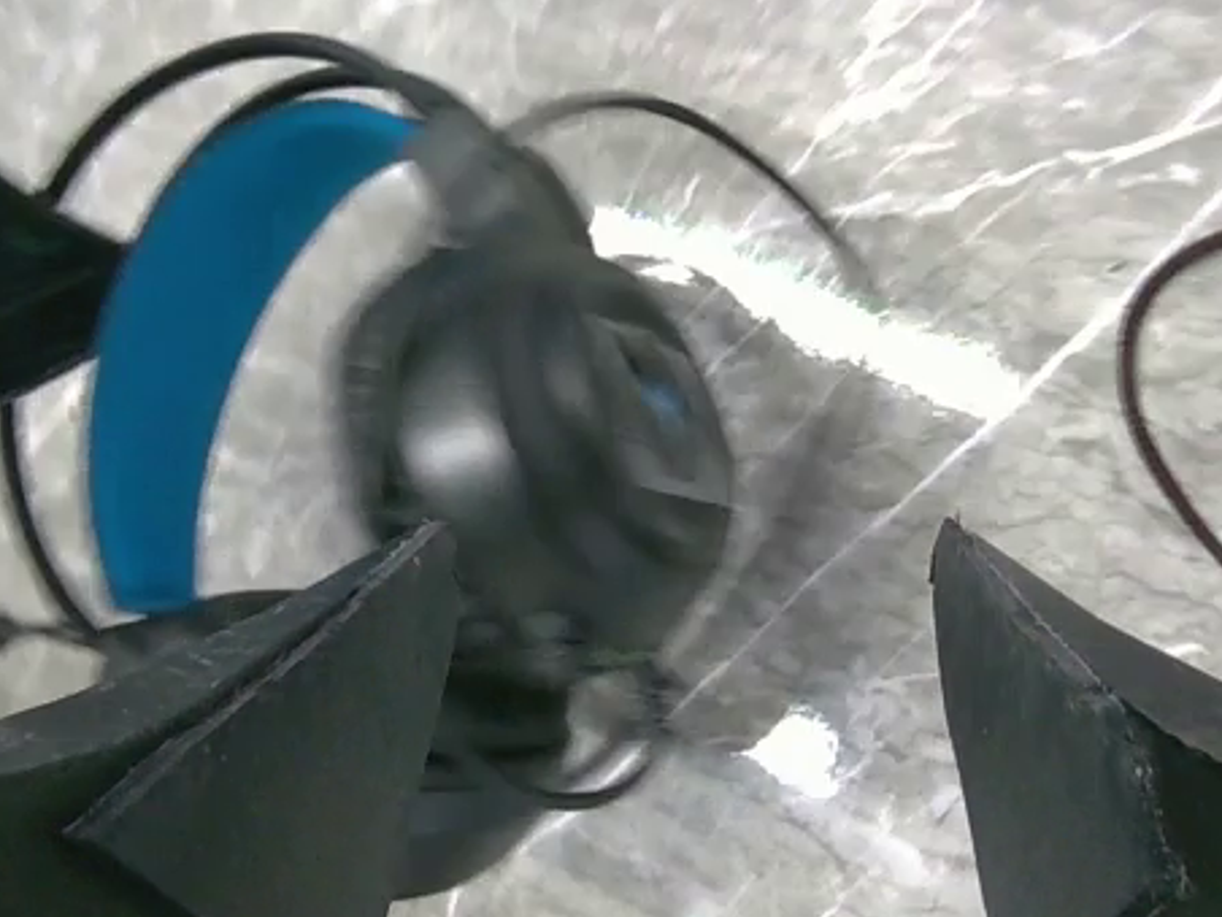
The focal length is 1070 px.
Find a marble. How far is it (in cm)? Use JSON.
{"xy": [996, 6], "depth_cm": 33.2}
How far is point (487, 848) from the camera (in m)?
0.244
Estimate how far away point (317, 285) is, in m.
0.417
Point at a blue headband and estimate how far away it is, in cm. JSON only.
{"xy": [233, 217], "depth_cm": 30.1}
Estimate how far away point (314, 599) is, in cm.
11.3
